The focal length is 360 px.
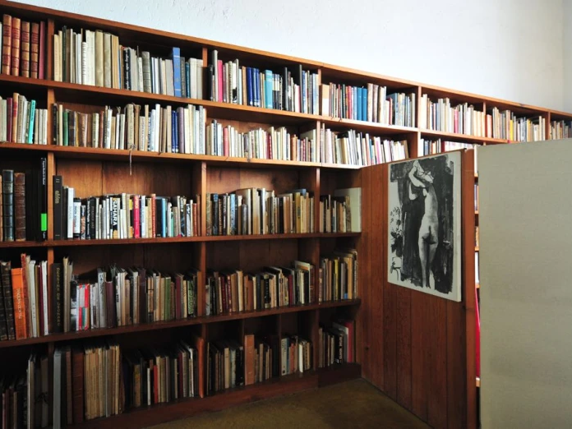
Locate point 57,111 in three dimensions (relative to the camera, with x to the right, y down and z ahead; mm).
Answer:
(-1224, -551, 1917)

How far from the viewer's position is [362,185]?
2745 mm

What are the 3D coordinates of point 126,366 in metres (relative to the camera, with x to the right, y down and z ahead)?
(-0.95, 0.91, 2.13)

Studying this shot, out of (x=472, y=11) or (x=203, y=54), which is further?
(x=472, y=11)

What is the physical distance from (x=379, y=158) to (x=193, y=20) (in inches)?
67.8

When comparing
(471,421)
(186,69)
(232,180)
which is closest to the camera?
(471,421)

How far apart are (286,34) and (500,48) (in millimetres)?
2626

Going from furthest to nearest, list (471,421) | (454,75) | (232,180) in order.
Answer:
(454,75) > (232,180) > (471,421)

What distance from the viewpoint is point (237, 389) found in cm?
238

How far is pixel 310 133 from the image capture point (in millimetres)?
2674

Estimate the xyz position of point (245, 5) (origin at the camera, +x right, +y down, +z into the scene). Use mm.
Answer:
(-307, -1577, 2719)

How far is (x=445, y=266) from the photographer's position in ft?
6.52

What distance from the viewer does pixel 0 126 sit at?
1.81 meters

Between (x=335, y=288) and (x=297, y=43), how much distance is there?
6.47 feet

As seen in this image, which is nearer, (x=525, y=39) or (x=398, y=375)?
(x=398, y=375)

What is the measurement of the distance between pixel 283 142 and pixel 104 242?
130 centimetres

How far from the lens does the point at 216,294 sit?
2331 millimetres

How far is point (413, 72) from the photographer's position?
3487mm

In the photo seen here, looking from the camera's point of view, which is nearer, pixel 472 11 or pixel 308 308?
pixel 308 308

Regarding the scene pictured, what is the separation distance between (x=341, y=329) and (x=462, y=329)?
43.1 inches

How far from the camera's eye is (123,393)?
6.87ft

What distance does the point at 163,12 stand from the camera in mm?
2465

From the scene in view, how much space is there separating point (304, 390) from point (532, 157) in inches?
79.2
